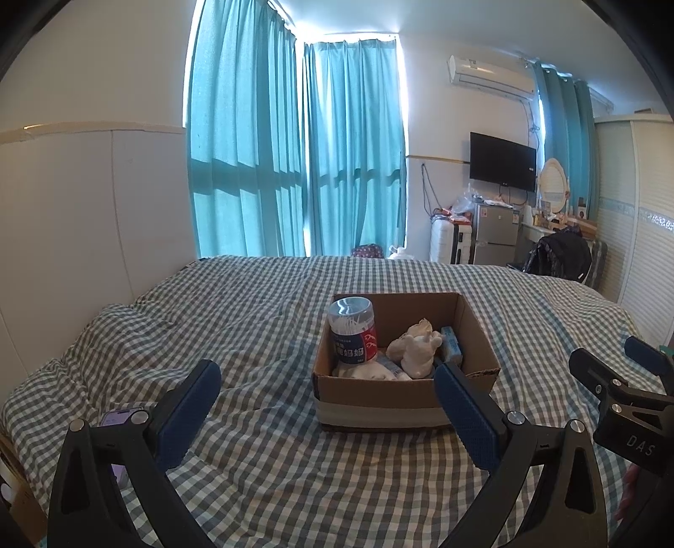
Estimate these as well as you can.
What's the depth of the open cardboard box seen at (379, 392) in this frame, in millimeters? Reply in plain English. Answer "None" if you can't see it.
It's roughly 256 mm from the lens.
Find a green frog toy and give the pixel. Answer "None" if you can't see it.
None
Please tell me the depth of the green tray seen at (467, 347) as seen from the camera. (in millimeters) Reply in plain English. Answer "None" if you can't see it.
None
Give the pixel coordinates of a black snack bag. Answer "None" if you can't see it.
None
